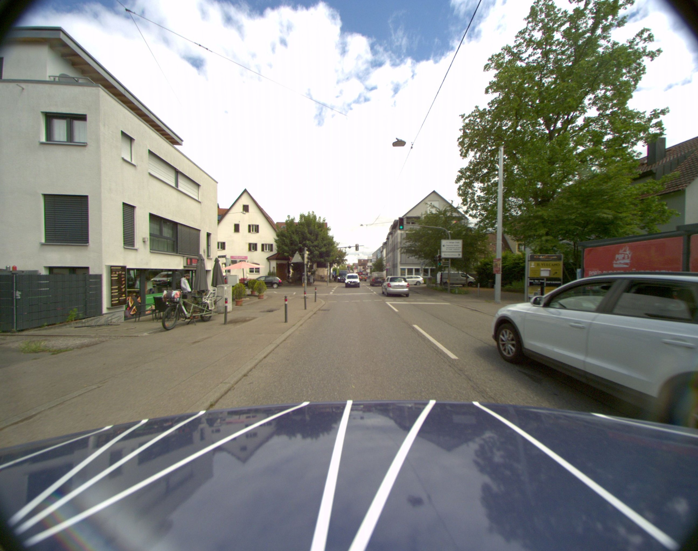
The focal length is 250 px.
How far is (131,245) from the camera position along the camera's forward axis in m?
9.86

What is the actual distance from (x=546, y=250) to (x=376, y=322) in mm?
11978

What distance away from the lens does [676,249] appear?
21.5 feet

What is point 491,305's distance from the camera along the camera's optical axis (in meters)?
12.8

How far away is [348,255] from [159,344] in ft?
144

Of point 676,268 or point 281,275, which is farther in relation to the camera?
point 281,275

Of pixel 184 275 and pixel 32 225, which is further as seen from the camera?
pixel 184 275

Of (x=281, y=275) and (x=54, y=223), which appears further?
(x=281, y=275)

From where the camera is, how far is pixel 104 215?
858 cm

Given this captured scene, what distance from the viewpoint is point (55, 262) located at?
27.3 feet

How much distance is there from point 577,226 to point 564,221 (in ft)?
3.20

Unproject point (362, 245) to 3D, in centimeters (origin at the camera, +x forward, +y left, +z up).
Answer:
(3457, -172, 459)

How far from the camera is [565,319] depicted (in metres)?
2.95

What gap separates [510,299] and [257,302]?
15.6m

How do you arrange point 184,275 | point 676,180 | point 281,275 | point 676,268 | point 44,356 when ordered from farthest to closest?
point 281,275
point 676,180
point 184,275
point 676,268
point 44,356

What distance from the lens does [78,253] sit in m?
8.34

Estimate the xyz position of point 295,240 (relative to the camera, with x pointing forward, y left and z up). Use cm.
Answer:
(2919, 655, 453)

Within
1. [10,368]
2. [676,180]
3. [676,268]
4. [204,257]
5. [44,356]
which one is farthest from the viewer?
[676,180]

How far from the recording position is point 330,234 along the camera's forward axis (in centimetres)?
3306

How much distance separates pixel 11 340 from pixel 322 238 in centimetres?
2638

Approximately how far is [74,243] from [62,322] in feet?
9.60

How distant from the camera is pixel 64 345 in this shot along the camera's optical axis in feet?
19.3

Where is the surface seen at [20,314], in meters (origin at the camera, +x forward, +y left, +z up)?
(6.24, 8.40, -0.91)
